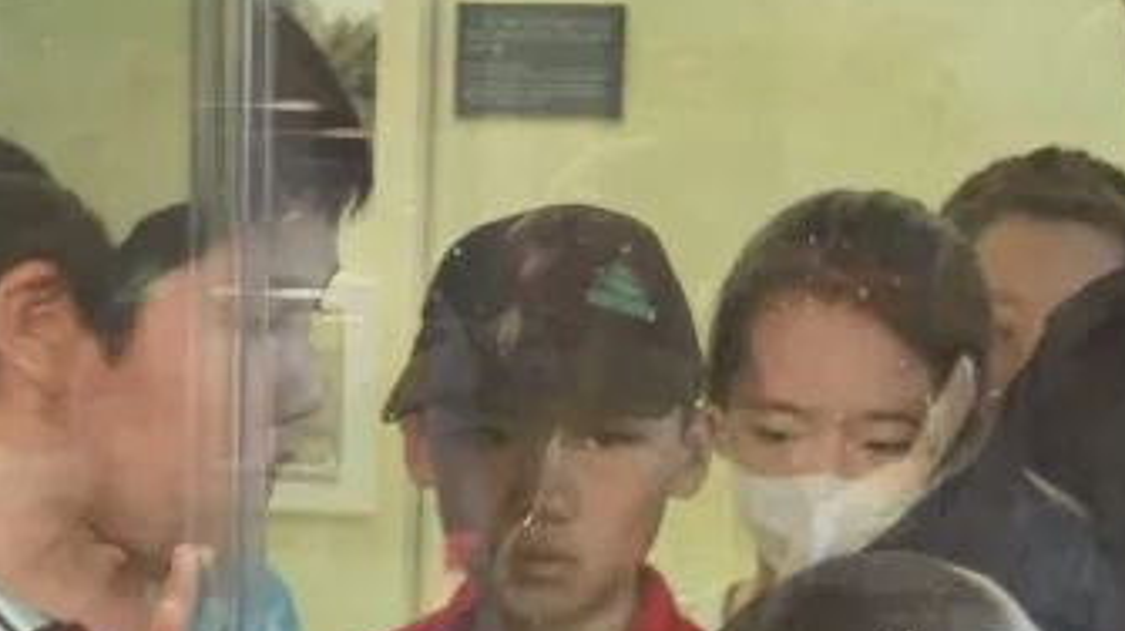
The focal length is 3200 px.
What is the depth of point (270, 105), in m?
1.936
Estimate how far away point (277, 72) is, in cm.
193.1
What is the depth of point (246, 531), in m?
1.978
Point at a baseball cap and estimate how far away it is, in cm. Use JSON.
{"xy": [552, 323], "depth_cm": 195.0}
